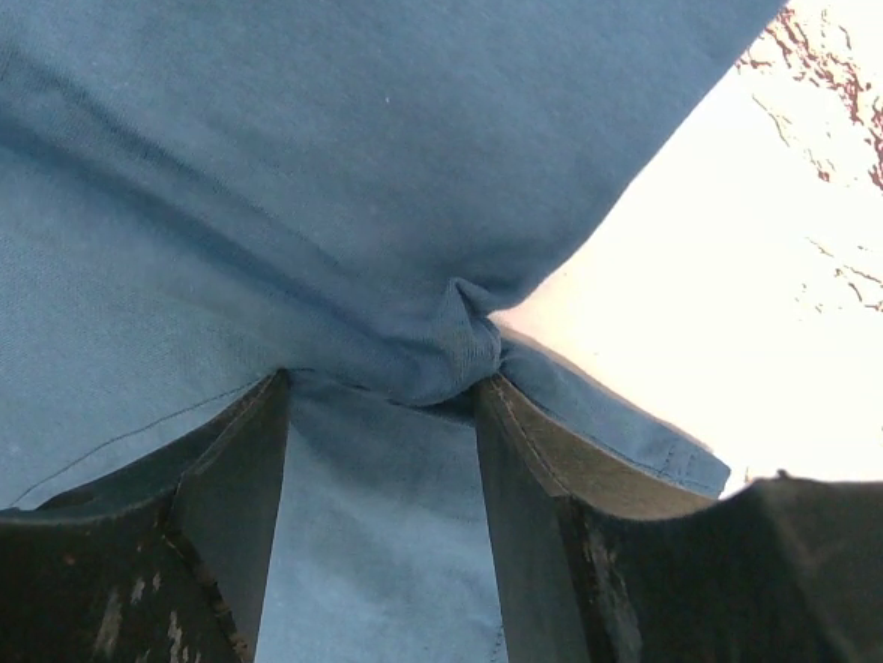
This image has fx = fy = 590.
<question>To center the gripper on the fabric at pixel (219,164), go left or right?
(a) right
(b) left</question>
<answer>b</answer>
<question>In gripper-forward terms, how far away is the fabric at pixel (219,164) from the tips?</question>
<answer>0.5 inches</answer>
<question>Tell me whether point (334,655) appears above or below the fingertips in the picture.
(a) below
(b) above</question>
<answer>a</answer>
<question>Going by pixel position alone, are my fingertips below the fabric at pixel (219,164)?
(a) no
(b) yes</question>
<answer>b</answer>
